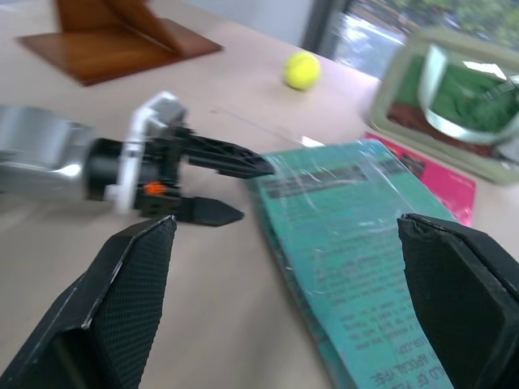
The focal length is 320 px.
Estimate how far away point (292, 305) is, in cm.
26.6
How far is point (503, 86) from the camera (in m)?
0.417
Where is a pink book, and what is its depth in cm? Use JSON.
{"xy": [451, 186], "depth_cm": 39.3}
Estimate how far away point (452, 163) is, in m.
0.489
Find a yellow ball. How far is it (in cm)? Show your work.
Location: (303, 68)
Opposite edges: (302, 52), (302, 89)
Span in pixels = 89 - 52 = 37 px
Real span ≈ 5.9 cm
Distance = focal length · real span / span in pixels = 320 · 5.9 / 37 = 51.0 cm
